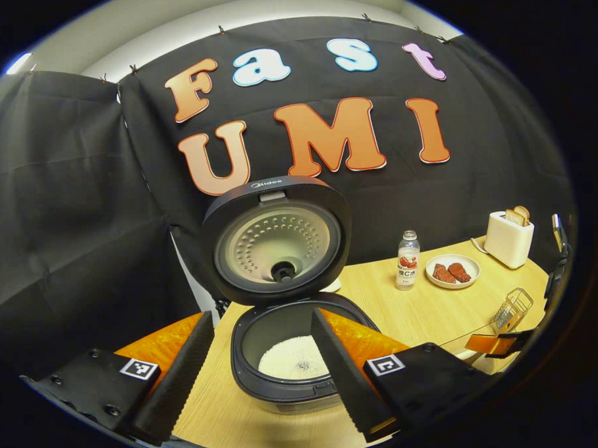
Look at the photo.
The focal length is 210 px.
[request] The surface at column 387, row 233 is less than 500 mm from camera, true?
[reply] No
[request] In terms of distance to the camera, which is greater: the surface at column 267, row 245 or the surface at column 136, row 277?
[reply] surface at column 136, row 277
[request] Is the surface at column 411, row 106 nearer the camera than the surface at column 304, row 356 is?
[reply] No
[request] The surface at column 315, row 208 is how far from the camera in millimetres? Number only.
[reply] 300
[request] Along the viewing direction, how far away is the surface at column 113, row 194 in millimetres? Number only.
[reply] 617
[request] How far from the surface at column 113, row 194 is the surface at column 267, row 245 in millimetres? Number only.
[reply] 787
